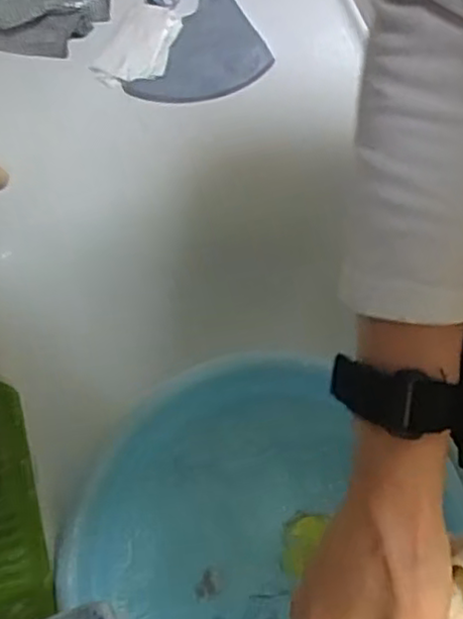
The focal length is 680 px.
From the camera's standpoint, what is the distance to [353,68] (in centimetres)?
58.6

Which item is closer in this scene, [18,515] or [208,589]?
[18,515]

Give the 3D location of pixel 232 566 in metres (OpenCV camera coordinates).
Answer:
(0.001, 0.199, 0.538)

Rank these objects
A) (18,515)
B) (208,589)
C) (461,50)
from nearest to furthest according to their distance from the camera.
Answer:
(461,50), (18,515), (208,589)

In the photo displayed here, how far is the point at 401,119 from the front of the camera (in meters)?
0.271

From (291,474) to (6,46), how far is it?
1.429 feet

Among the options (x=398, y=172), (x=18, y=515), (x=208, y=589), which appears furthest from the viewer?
(x=208, y=589)

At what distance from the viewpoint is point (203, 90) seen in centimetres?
57.4

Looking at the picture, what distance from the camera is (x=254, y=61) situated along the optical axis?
0.579 metres

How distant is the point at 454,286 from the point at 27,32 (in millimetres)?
468

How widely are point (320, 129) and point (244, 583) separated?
38.8 centimetres

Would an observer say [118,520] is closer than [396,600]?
No

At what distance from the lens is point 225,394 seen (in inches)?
21.19

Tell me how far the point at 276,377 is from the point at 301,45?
0.283m

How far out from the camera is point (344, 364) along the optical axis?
327 mm

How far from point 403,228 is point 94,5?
0.431m

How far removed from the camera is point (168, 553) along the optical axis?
0.533 m

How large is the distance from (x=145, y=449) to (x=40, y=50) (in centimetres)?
35.5

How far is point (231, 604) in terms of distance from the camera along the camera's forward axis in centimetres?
53.1

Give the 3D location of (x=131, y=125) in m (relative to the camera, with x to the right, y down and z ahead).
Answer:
(-0.084, -0.155, 0.581)

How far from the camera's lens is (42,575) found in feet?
1.560

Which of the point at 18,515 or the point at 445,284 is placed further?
the point at 18,515

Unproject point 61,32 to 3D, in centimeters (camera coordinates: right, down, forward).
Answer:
(-14.7, -23.9, 59.7)
